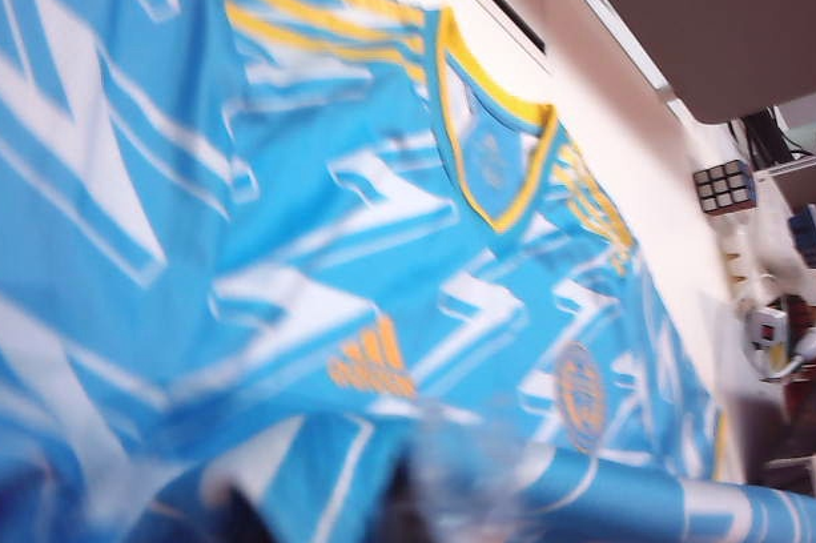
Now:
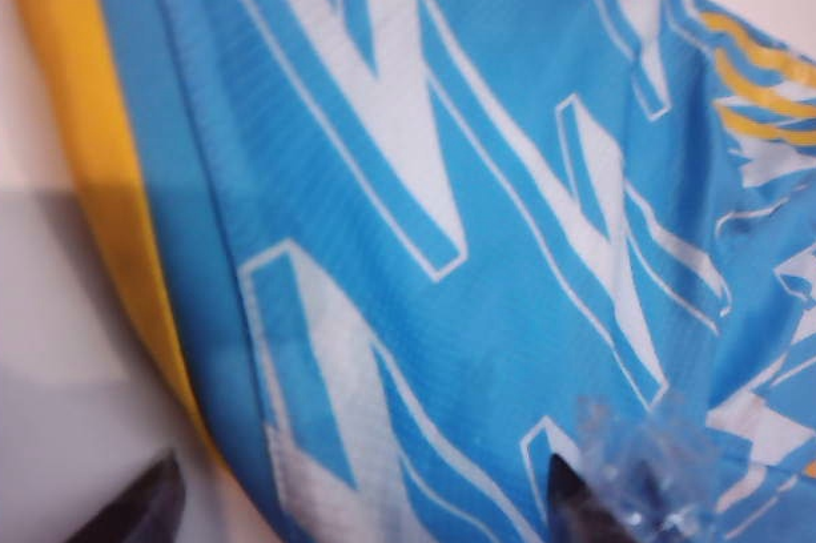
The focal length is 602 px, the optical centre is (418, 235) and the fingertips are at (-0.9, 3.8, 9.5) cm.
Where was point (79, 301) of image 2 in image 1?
out of view
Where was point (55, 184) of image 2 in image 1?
out of view
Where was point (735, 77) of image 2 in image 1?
out of view
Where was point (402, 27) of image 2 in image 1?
out of view
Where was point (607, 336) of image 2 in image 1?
[69, 209]
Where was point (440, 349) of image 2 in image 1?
out of view
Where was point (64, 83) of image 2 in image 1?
out of view
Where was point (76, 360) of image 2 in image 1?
out of view
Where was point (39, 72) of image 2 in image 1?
out of view
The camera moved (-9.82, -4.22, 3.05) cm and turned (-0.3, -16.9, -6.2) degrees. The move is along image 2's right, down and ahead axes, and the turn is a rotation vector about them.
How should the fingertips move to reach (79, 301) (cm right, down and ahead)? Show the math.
Same point in image 1: out of view, so can't triangulate
Estimated depth ≈ 10.2 cm
Right of the camera = (x - centre x) · depth / focal length = (79 - 418) · 10.2 / 602 = -5.7 cm
Down from the camera = (y - centre y) · depth / focal length = (301 - 235) · 10.2 / 602 = 1.1 cm
From the fingertips = (right, down, depth) - fingertips = (-5.7, 1.1, 10.2) - (-0.9, 3.8, 9.5) = (-4.8, -2.7, 0.7) cm
Would the fingertips close on that exact spot? no
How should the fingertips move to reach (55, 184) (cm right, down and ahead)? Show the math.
Same point in image 1: out of view, so can't triangulate
Estimated depth ≈ 10.3 cm
Right of the camera = (x - centre x) · depth / focal length = (55 - 418) · 10.3 / 602 = -6.2 cm
Down from the camera = (y - centre y) · depth / focal length = (184 - 235) · 10.3 / 602 = -0.9 cm
From the fingertips = (right, down, depth) - fingertips = (-6.2, -0.9, 10.3) - (-0.9, 3.8, 9.5) = (-5.3, -4.7, 0.8) cm
Would the fingertips close on that exact spot? no
